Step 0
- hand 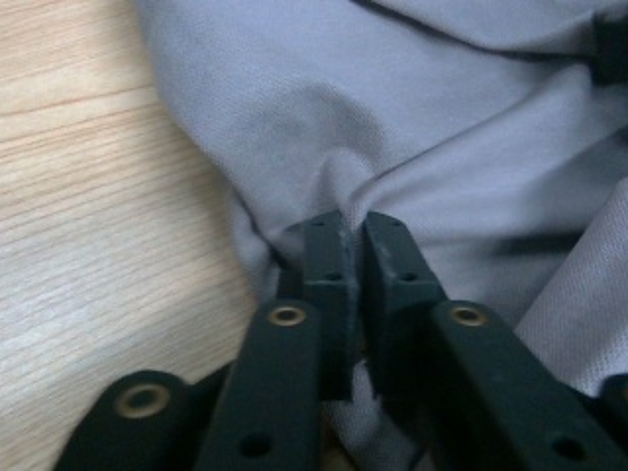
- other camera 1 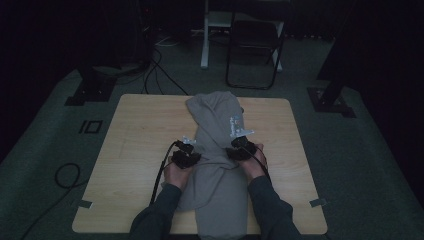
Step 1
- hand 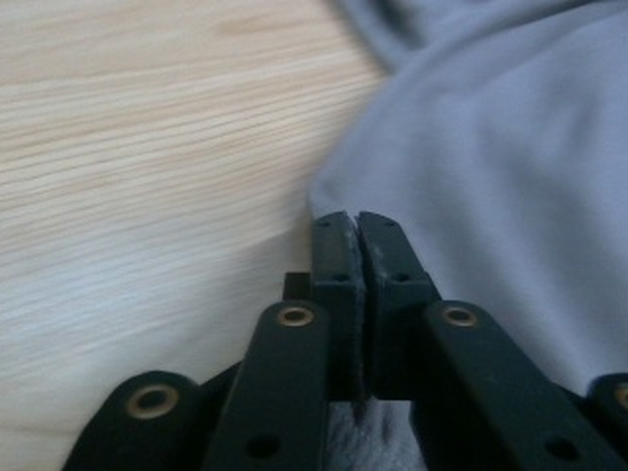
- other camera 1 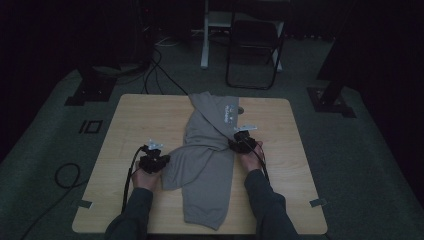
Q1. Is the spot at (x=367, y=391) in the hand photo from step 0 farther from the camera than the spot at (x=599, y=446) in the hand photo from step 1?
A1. yes

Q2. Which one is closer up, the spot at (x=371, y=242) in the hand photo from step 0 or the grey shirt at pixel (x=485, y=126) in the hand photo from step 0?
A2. spot at (x=371, y=242) in the hand photo from step 0

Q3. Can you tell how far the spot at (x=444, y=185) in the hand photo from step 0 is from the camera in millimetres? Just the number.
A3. 119

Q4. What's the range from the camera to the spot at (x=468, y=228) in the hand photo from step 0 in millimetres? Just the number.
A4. 112

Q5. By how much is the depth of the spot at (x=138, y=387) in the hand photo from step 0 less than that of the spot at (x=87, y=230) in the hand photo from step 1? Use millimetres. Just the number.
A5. 52

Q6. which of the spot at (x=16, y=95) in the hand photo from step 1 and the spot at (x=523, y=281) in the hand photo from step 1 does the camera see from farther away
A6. spot at (x=16, y=95) in the hand photo from step 1

